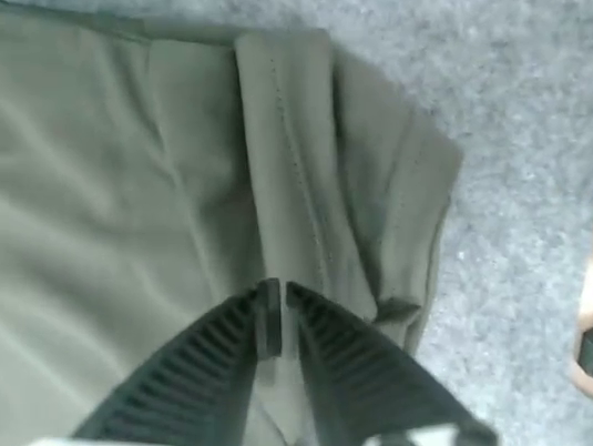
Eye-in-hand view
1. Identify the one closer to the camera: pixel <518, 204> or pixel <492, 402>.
Pixel <518, 204>
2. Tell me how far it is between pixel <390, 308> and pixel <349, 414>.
0.076 meters
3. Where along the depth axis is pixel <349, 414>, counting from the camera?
0.087 meters
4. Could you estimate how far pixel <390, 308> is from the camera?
0.159 meters
